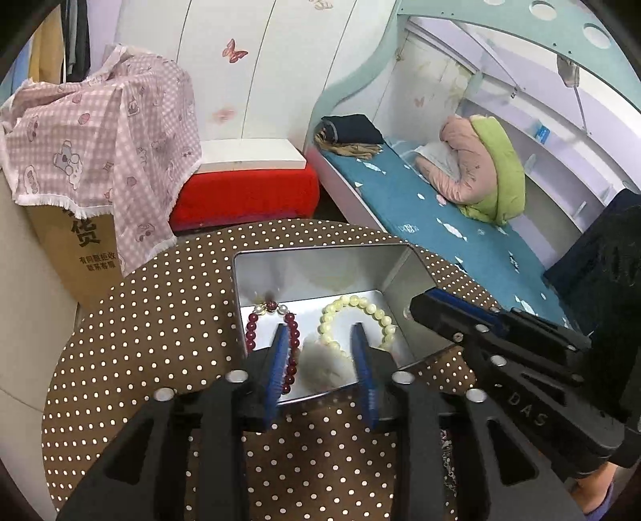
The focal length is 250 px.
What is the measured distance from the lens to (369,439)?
15.0cm

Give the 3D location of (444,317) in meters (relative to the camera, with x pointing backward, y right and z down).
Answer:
(-0.124, 0.068, 0.027)

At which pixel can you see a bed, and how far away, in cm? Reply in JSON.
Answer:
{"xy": [441, 217], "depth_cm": 106.3}

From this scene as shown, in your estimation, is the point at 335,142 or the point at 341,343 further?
the point at 335,142

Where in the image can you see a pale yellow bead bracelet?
[361,303]

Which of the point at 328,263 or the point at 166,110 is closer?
the point at 328,263

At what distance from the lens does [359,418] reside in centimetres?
16.1

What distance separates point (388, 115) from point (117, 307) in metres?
1.74

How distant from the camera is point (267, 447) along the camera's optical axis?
0.435 ft

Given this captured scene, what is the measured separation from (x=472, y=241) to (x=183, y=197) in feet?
4.36

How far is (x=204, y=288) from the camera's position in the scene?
20.1 centimetres

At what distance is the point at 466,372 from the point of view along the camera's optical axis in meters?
0.21

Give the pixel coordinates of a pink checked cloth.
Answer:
(100, 132)

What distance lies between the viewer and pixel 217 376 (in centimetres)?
15.6

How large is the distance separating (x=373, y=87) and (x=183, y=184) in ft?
3.98

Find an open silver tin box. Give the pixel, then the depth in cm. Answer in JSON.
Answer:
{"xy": [319, 252], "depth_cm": 17.2}

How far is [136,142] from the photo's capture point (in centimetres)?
40.6

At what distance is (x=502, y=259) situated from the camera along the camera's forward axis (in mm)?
995

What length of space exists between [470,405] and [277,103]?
144.2 cm

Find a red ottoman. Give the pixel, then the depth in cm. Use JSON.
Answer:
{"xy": [244, 192], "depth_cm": 108.1}

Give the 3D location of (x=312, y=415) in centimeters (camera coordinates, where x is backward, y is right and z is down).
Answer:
(-15.6, -0.7, 10.5)

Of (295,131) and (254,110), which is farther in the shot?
(295,131)

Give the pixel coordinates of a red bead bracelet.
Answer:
(252, 321)
